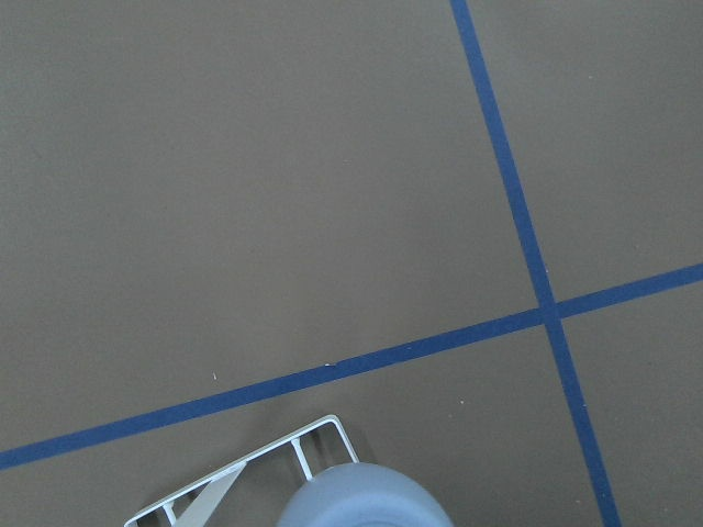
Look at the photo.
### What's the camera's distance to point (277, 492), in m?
0.296 metres.

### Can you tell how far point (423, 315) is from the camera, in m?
0.308 metres.

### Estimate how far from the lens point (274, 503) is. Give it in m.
0.295 metres.

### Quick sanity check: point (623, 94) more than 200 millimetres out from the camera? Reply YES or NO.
YES.

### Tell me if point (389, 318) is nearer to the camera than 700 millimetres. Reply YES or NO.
YES.

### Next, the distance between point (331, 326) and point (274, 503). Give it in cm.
10.7 centimetres.

